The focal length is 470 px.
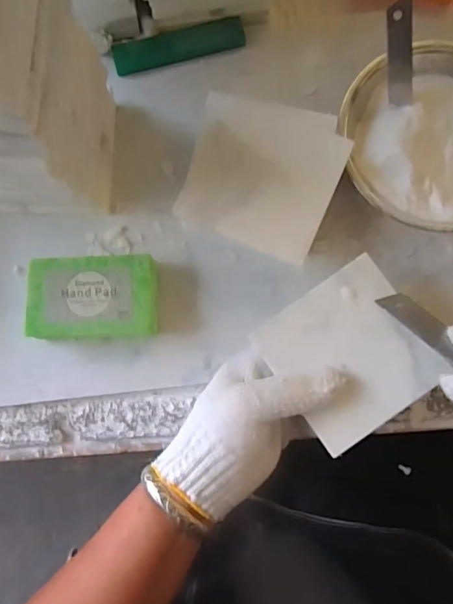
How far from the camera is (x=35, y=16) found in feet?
0.791

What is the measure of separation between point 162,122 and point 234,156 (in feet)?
0.326

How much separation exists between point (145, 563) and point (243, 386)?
0.400ft

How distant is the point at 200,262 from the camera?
37.9cm

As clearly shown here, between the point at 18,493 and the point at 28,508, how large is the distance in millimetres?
44

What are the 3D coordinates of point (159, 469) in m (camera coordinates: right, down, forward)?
(-0.043, 0.109, 0.304)

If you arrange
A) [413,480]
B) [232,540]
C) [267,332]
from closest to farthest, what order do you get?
[267,332]
[232,540]
[413,480]

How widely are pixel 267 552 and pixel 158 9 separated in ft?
1.582

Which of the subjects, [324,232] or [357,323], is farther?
[324,232]

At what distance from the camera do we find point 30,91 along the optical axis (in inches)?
9.50

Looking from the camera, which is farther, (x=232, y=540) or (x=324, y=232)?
(x=232, y=540)

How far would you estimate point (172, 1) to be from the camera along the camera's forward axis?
14.83 inches

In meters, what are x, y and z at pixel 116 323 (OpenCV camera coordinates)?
(-0.081, 0.016, 0.346)

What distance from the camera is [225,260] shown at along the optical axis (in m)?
0.377

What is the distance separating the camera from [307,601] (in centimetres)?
39.5

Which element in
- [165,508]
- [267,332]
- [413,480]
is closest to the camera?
[165,508]

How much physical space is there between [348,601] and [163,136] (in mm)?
424

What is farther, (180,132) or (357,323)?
(180,132)

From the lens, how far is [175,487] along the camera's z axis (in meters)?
0.294

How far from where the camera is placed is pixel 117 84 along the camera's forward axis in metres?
0.404

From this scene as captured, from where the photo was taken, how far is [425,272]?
14.64 inches

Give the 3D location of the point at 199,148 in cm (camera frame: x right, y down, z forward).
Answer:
(-2.0, -11.3, 34.3)

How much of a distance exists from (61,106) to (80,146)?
0.042 meters
